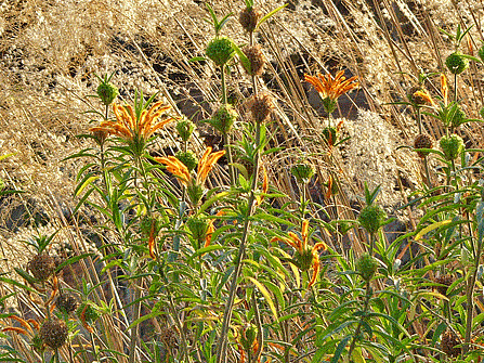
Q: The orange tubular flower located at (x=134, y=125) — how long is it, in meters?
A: 0.12 m.
